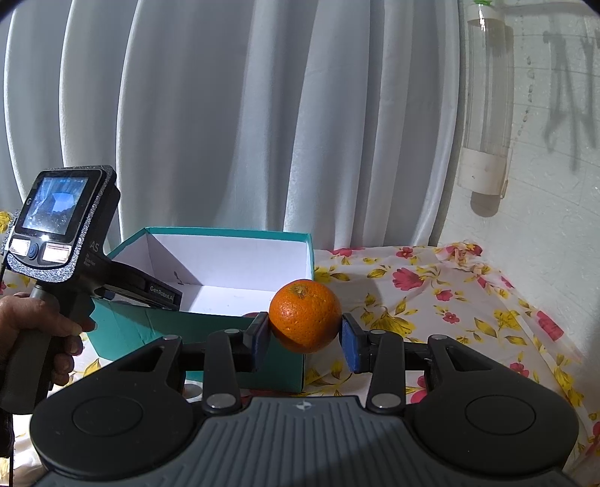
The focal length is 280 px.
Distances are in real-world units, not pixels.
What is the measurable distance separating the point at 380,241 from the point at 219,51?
1.780 feet

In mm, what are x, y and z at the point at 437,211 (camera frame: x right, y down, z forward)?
(331, -102, 633)

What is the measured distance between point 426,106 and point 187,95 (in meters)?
0.50

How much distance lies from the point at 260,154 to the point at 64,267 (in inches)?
16.82

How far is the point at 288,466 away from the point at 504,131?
61.3 centimetres

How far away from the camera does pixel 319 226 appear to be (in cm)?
58.8

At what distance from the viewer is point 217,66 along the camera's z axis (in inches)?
15.84

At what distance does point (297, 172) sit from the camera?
52.9 cm

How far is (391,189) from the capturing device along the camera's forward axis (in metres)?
0.59

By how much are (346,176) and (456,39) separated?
0.44 metres

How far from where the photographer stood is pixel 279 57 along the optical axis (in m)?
0.42

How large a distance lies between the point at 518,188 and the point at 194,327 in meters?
0.58

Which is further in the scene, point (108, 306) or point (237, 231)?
point (237, 231)

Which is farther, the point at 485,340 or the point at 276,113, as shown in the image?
the point at 276,113

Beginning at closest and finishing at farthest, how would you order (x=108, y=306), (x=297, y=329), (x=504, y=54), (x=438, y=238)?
(x=297, y=329) → (x=108, y=306) → (x=504, y=54) → (x=438, y=238)

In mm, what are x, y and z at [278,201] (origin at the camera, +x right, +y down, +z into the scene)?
(-50, -104, 559)

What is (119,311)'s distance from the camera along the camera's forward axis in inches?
9.48

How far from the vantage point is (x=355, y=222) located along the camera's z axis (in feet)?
2.00

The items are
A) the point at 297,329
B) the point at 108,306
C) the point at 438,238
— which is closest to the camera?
the point at 297,329

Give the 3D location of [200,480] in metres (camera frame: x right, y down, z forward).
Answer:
(-0.017, 0.038, 0.033)

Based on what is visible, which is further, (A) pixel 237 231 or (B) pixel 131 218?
(B) pixel 131 218

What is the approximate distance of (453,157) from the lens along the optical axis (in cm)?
56.2

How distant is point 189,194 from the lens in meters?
0.50
